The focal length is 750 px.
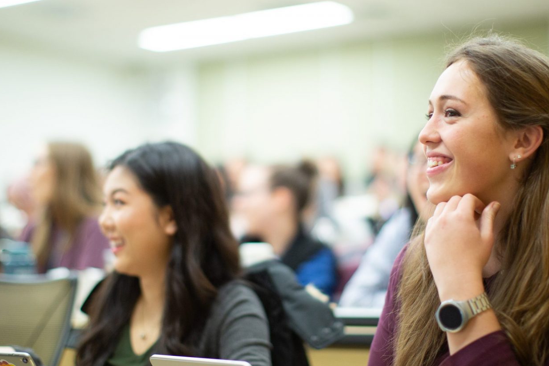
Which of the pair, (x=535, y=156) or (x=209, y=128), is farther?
(x=209, y=128)

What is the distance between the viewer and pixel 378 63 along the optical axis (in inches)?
355

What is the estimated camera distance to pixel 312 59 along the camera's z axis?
9.52 meters

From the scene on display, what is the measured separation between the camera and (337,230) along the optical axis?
5769mm

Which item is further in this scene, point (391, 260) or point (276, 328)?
point (391, 260)

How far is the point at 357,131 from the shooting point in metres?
9.18

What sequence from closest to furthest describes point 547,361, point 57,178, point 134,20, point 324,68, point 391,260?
point 547,361 < point 391,260 < point 57,178 < point 134,20 < point 324,68

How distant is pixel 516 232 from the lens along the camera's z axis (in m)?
1.36

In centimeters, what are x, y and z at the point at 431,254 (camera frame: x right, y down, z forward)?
(27, 12, 131)

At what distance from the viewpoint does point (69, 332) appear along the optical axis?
259cm

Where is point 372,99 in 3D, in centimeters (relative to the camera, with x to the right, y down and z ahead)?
(118, -100, 909)

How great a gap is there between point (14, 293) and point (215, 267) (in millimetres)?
964

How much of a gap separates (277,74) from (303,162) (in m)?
5.53

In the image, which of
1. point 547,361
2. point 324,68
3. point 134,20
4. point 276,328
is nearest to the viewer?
point 547,361

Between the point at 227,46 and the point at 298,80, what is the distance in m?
1.02

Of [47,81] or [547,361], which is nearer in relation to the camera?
[547,361]

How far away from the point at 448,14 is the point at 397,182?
1.80 meters

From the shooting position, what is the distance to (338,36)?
8.86 metres

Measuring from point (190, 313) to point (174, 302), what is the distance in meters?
0.05

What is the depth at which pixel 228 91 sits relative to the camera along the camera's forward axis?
10220 millimetres

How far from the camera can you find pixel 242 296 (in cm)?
195

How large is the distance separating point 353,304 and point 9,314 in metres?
1.41

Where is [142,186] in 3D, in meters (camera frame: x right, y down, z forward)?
(-0.37, 0.01, 2.10)
